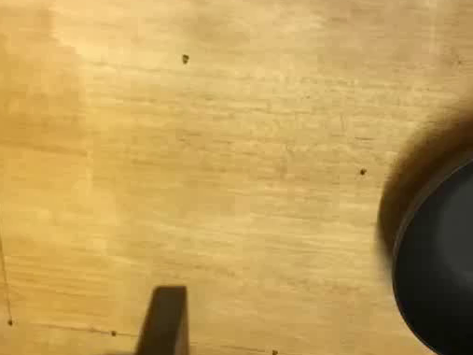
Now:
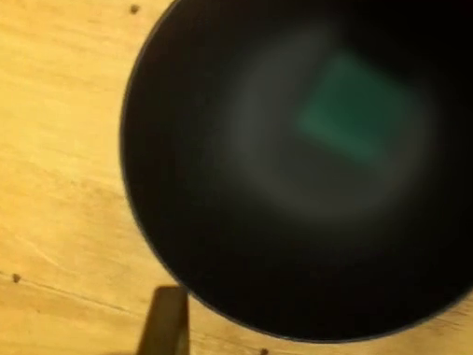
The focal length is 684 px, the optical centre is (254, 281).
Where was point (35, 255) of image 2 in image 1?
[289, 336]
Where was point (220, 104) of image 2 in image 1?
[428, 223]
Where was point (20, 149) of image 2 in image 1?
[280, 269]
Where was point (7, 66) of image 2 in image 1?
[272, 218]
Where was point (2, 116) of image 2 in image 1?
[267, 250]
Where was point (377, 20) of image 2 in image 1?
out of view
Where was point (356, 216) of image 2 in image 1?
out of view
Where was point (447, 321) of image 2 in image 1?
out of view
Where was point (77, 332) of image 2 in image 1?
out of view
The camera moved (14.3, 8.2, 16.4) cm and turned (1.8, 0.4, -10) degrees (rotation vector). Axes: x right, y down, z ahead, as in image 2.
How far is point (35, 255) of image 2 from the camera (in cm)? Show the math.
In image 1: (289, 336)
Lens distortion: small
Without the rotation = (289, 336) rotated by (-1.8, -0.4, 10) degrees = (272, 362)
Disparity in x = 272 − 35 = 237 px
Pixels from centre = 272 − 254 = 18 px
Depth = (focal length × move right − pixels from centre × move ahead) / disparity = (684 × 14.3 − 18 × 16.4) / 237 = (9781.2 − 295.2) / 237 = 9486 / 237 = 40.0 cm
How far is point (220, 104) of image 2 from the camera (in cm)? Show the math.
In image 1: (428, 223)
Lens distortion: small
Without the rotation = (428, 223) rotated by (-1.8, -0.4, 10) degrees = (428, 275)
Disparity in x = 428 − 220 = 208 px
Pixels from centre = 428 − 254 = 174 px
Depth = (focal length × move right − pixels from centre × move ahead) / disparity = (684 × 14.3 − 174 × 16.4) / 208 = (9781.2 − 2853.6) / 208 = 6927.6 / 208 = 33.3 cm
